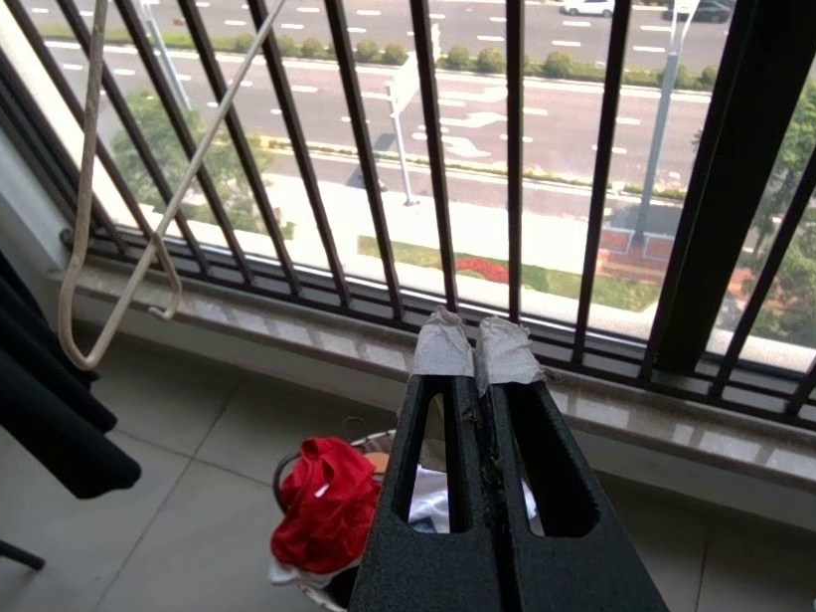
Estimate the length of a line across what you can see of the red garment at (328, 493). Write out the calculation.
Physical size ~ 22.2 cm
Edge pixels: (310, 571), (341, 440)
Size in the image = sqrt((341 - 310)**2 + (571 - 440)**2) = 135 px
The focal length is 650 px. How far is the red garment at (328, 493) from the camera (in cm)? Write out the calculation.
Distance = focal length * physical size / size in the image = 650 * 22.2 / 135 = 106.9 cm
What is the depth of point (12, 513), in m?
1.612
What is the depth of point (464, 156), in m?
1.004
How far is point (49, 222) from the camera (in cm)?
162.5
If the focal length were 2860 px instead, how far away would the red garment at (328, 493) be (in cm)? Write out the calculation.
Distance = focal length * physical size / size in the image = 2860 * 22.2 / 135 = 470.3 cm
